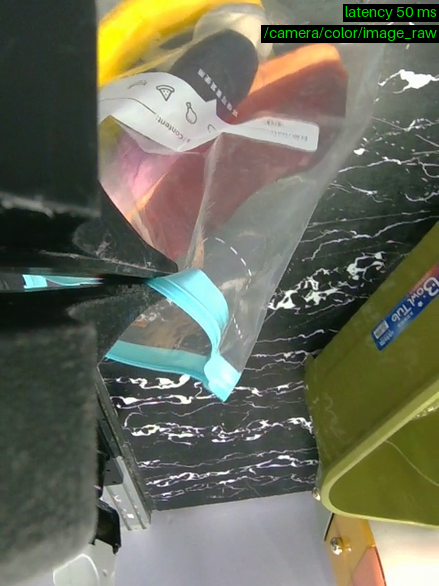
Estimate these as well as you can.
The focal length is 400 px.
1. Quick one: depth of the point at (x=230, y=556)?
The point at (x=230, y=556) has a depth from the camera of 0.725 m.
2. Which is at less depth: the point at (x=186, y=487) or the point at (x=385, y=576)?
Looking at the point at (x=186, y=487) and the point at (x=385, y=576), the camera sits closer to the point at (x=385, y=576).
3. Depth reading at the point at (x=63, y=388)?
From where the picture was taken, the point at (x=63, y=388) is about 0.032 m away.
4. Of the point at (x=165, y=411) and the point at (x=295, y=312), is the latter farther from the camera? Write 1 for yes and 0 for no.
0
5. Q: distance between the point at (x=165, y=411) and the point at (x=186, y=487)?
Going straight from the point at (x=165, y=411) to the point at (x=186, y=487) covers 0.234 m.
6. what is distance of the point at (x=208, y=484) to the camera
The point at (x=208, y=484) is at a depth of 0.714 m.
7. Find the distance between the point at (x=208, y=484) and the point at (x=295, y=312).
The distance of the point at (x=208, y=484) from the point at (x=295, y=312) is about 0.420 m.
